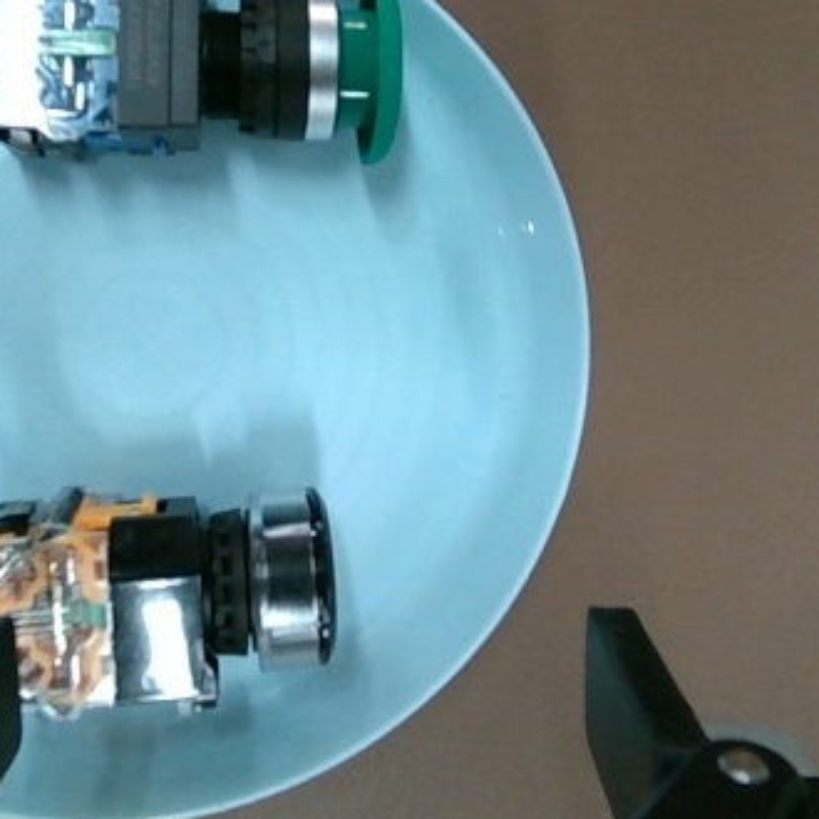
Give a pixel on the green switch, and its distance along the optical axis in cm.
(189,58), 18 cm

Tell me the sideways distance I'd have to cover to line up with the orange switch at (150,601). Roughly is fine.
The off-center distance of the orange switch at (150,601) from the gripper centerline is 3 cm to the left.

